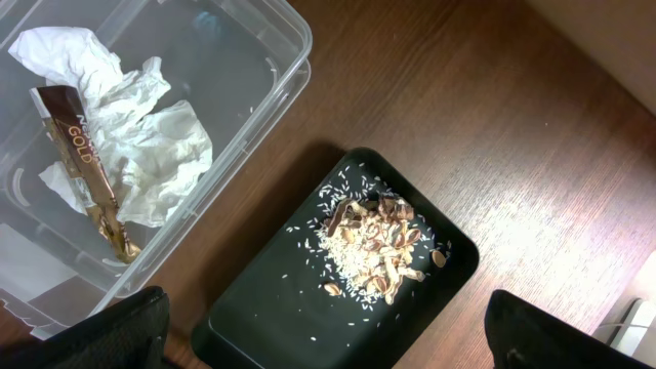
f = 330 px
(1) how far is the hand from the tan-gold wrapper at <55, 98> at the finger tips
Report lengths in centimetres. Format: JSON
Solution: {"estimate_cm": 30.9}
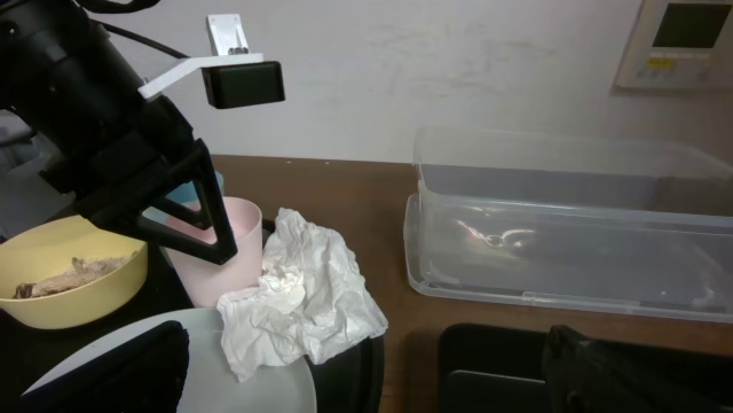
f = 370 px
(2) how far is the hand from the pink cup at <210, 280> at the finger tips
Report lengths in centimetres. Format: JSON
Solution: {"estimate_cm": 21.7}
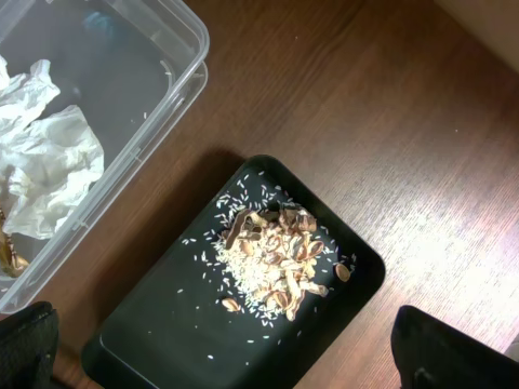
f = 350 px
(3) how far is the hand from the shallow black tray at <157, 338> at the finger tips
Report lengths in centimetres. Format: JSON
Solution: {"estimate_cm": 30.6}
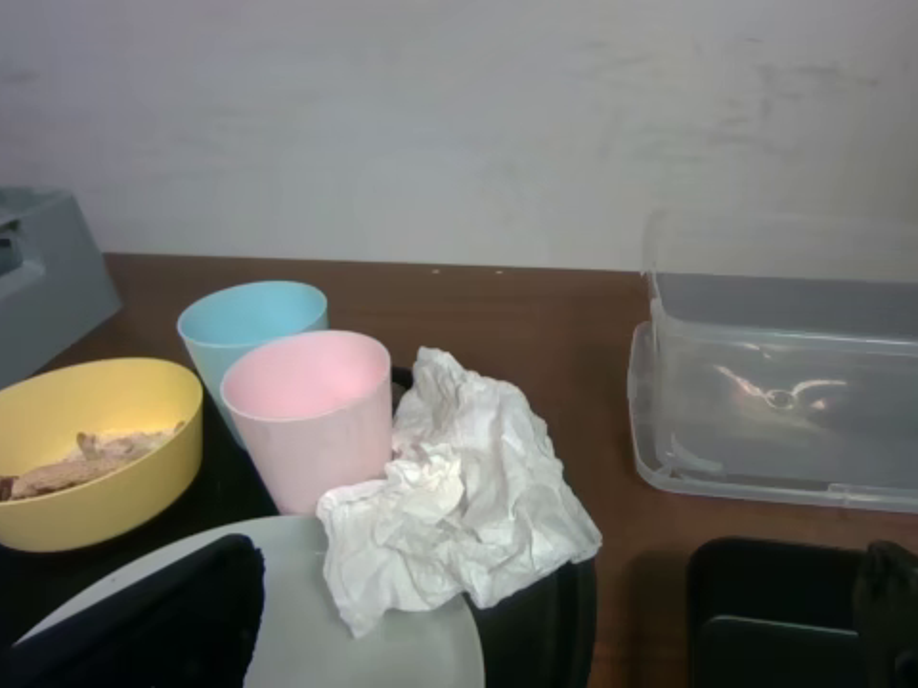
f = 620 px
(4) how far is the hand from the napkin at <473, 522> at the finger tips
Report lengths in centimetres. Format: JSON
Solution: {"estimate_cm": 17.8}
